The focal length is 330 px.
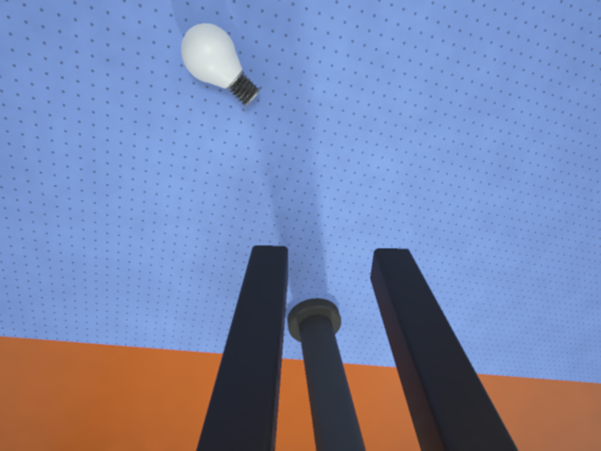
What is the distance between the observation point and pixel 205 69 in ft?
1.024

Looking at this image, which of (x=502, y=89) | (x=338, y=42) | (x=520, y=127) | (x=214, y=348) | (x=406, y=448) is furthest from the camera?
(x=406, y=448)

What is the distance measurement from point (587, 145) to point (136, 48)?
0.583 m

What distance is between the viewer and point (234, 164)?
0.414 m

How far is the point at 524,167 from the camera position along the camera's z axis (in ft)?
1.537

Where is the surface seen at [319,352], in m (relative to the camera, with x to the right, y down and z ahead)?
(0.027, 0.181, 0.472)

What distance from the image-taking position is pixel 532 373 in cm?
74.6

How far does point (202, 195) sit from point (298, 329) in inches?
10.66

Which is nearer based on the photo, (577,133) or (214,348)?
(577,133)

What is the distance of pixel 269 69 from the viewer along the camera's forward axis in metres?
0.364

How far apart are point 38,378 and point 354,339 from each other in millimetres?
1727

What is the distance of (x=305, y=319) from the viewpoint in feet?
1.755

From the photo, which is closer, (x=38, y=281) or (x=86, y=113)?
(x=86, y=113)

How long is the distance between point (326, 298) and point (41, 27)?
483 millimetres

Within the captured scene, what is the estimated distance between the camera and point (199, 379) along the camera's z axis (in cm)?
172.3

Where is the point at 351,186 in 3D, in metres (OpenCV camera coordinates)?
(0.069, -0.053, 0.450)

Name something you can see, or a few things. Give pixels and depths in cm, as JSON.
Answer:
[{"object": "bulb", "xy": [216, 61], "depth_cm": 30.9}]

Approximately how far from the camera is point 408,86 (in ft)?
1.286
